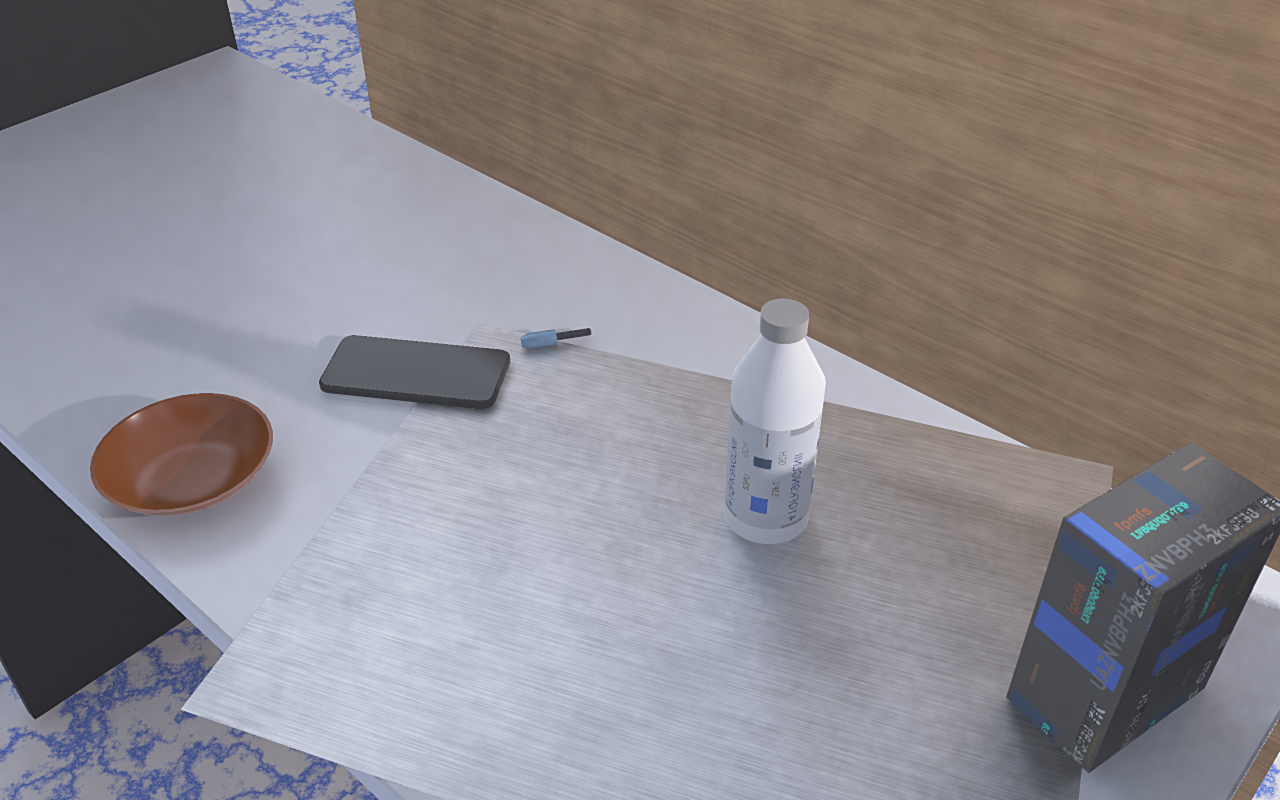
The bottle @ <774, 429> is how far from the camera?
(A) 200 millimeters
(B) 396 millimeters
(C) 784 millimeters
C
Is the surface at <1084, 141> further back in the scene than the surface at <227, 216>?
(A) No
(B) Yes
A
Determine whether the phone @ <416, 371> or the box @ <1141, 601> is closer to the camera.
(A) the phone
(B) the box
B
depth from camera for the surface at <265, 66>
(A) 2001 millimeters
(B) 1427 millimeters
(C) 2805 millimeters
B
